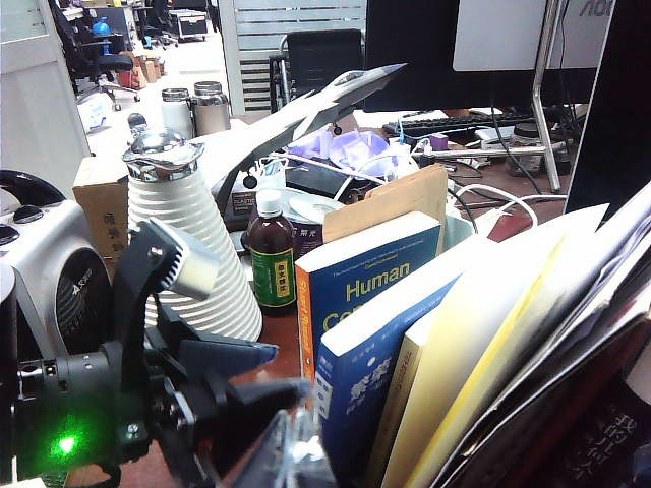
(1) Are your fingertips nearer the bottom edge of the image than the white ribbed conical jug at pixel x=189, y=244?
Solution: Yes
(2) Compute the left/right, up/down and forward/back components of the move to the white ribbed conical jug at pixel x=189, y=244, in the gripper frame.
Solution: 6.2cm left / 3.5cm down / 12.6cm forward
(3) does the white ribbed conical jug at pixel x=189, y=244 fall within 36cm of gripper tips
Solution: Yes
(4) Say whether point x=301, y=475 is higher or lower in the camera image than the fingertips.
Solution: Lower
